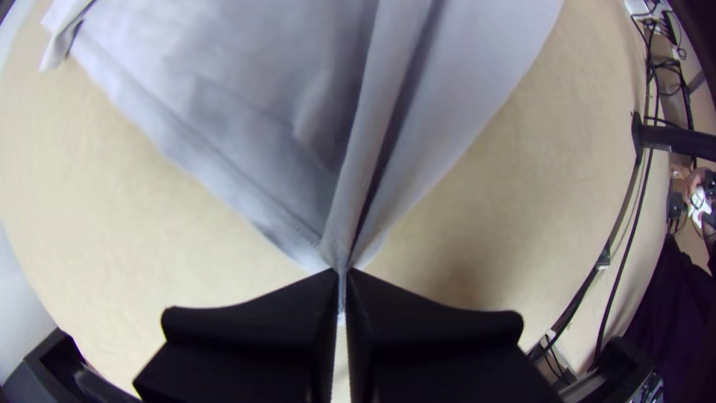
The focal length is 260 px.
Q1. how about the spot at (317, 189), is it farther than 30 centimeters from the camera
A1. Nope.

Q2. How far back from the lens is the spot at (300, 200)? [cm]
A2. Approx. 12.0 centimeters.

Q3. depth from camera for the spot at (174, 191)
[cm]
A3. Approx. 11.3 centimeters.

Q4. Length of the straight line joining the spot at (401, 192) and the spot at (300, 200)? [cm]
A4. Approx. 4.8 centimeters.

